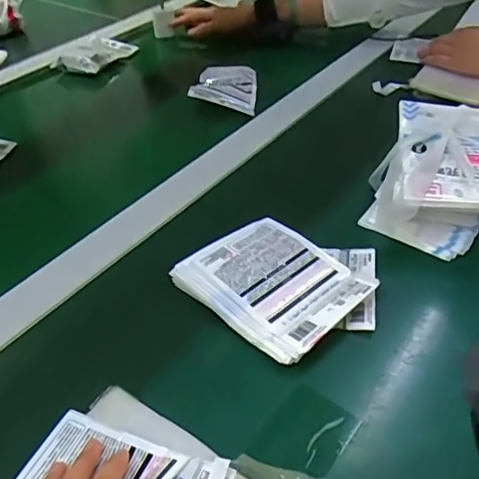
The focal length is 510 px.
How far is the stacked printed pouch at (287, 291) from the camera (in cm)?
46.5
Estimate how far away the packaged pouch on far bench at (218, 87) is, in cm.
76.7
